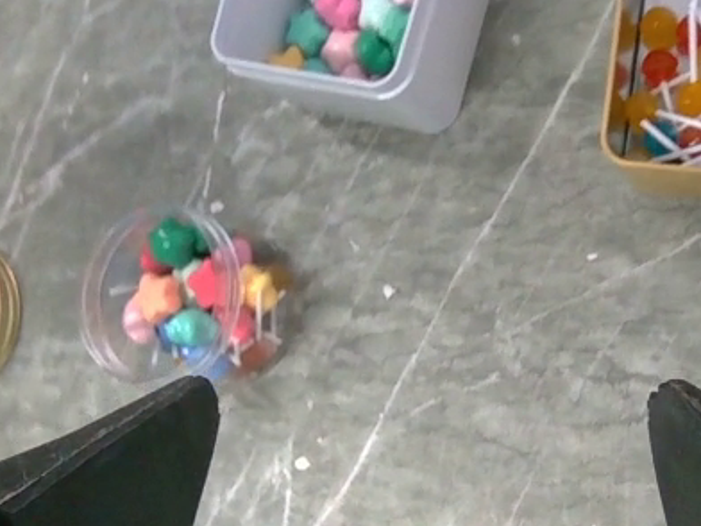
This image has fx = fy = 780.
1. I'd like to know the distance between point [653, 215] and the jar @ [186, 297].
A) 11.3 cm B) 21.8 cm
B
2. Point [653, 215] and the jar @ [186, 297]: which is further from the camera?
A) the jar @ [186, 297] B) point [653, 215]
A
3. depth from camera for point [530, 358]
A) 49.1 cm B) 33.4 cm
B
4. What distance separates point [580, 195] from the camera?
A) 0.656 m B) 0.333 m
B
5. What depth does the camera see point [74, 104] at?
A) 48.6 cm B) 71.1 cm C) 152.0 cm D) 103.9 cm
A
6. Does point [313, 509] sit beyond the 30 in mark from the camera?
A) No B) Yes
A
